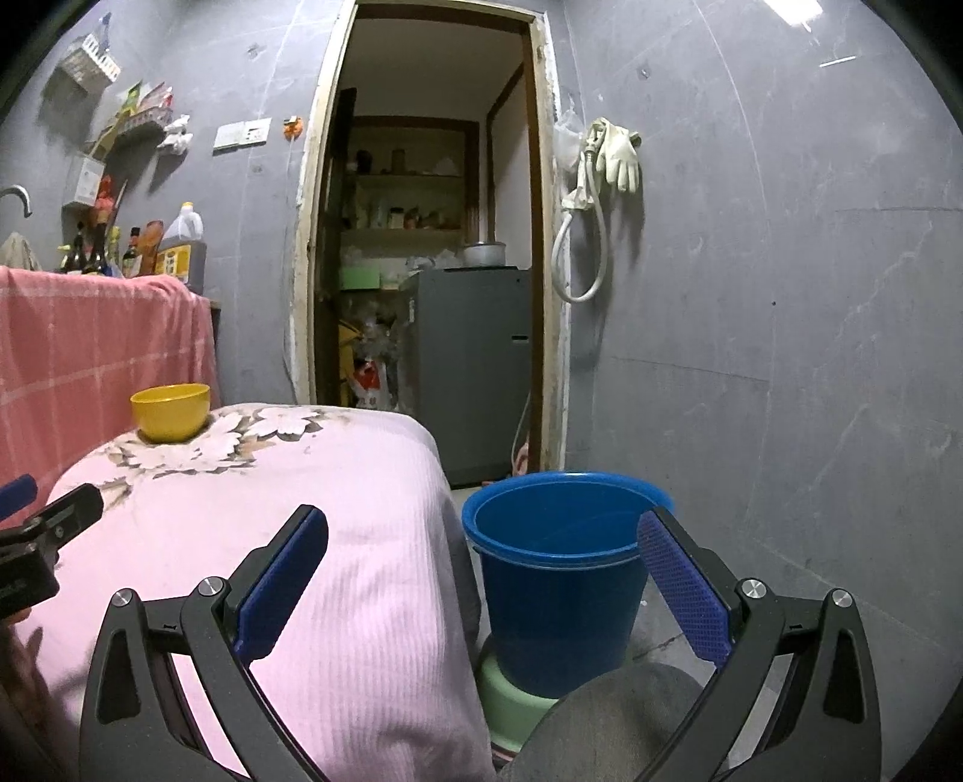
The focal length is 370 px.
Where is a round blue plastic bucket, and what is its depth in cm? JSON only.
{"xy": [563, 571], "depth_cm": 32.1}
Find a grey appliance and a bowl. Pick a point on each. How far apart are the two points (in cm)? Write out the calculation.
Grey appliance: at (466, 335), depth ≈ 133.2 cm
Bowl: at (168, 414), depth ≈ 36.6 cm
Offset in the image plane ≈ 45.2 cm
Depth offset = 133.2 − 36.6 = 96.6 cm
Total distance = √(offset in the image plane² + depth offset²) = √(45.2² + 96.6²) = 106.7 cm
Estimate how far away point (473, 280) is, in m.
1.307
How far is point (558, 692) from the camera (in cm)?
37.7
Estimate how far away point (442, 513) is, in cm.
31.8
